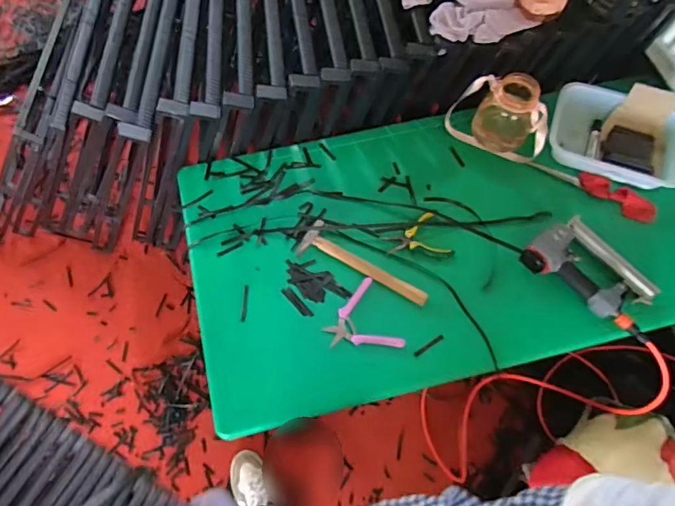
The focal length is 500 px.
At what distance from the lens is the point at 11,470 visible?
0.387 meters

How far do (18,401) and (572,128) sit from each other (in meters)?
1.109

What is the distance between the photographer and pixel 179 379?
1352mm

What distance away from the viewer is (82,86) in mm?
1065

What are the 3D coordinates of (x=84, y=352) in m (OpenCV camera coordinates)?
(-0.699, 0.275, 1.377)

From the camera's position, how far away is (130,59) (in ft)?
3.548

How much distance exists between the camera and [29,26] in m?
1.781

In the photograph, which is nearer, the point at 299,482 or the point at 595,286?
the point at 595,286

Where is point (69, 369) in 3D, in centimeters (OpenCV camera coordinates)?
(-72.8, 31.6, 135.1)

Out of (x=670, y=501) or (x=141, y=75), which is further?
(x=141, y=75)

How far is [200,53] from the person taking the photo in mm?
1032

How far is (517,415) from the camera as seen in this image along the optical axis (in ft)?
4.488

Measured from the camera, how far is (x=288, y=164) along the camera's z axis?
3.629ft

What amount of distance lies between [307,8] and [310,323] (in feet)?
2.159

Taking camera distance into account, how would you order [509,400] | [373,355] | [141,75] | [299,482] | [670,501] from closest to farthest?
[670,501]
[373,355]
[141,75]
[299,482]
[509,400]

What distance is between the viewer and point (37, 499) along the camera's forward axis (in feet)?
1.267

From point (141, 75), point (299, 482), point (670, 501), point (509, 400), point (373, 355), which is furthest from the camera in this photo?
point (509, 400)

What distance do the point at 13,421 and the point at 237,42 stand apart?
850 mm

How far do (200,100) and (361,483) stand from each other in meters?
0.963

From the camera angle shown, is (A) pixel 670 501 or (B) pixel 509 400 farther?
(B) pixel 509 400

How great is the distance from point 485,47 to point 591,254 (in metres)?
0.458

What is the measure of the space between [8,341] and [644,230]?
161.2 cm

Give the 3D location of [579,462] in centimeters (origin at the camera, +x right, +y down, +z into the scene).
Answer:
(46.9, 40.7, 99.9)
